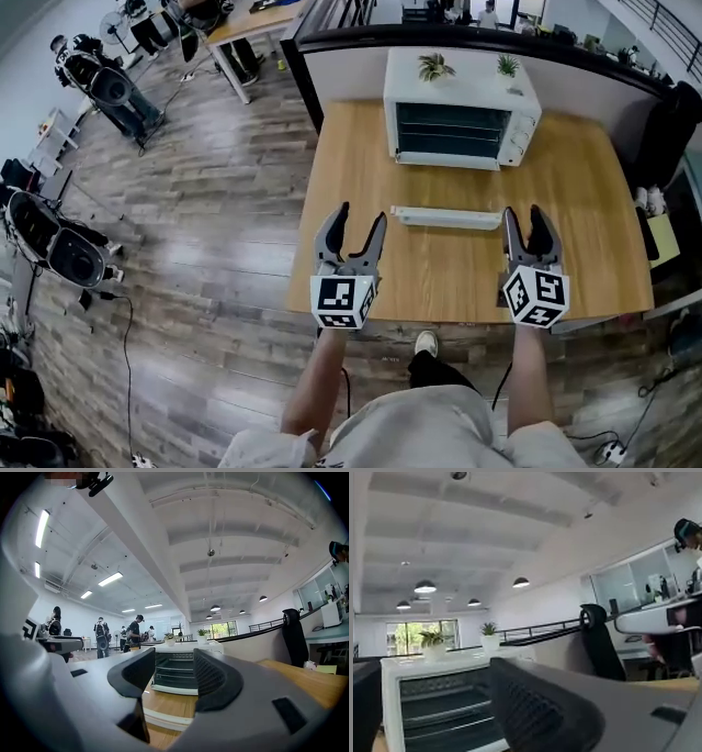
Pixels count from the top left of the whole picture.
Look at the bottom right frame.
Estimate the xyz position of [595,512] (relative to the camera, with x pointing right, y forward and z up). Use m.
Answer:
(1.960, 5.147, 2.464)

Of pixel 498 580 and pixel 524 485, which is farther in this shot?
pixel 498 580

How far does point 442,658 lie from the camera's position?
17.94 inches

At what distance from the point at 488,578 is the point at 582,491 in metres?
3.665

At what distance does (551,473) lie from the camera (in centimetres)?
312.1

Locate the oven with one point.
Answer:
(430, 681)

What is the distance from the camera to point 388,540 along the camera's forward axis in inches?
132.89

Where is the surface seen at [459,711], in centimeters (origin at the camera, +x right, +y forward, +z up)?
(-15.2, 48.2, -26.0)

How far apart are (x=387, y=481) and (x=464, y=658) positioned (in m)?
3.363

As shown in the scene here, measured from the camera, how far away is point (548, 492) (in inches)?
155.06

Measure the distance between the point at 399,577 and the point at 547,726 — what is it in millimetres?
5702

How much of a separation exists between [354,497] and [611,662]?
83.01 inches

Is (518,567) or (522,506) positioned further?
(518,567)

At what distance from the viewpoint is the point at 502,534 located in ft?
16.566

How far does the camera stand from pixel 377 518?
2.708 metres

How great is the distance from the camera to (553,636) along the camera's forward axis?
4.026ft

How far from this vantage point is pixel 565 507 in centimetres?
479.4

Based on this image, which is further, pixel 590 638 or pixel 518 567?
pixel 518 567
